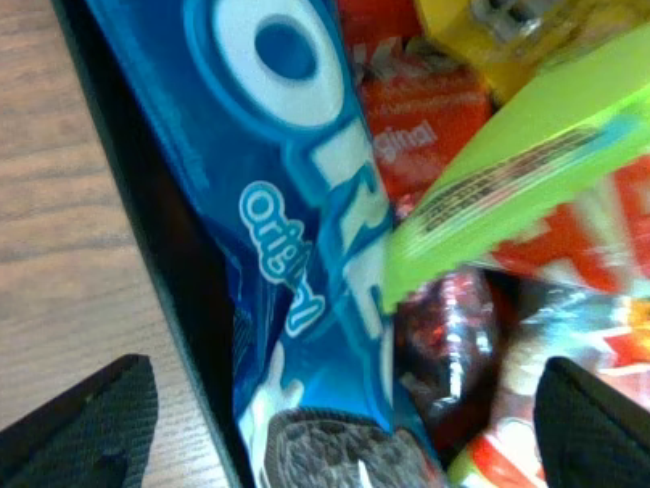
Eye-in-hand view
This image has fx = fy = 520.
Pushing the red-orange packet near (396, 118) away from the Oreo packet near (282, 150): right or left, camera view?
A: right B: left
A: right
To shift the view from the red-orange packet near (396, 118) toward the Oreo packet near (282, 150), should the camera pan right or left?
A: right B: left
B: left
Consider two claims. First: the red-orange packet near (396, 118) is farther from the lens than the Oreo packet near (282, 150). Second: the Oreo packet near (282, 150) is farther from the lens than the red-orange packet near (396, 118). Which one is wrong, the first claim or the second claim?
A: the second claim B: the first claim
A: the second claim
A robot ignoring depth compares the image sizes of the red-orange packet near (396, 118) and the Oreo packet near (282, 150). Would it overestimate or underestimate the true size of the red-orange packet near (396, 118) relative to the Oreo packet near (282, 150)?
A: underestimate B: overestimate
A: underestimate
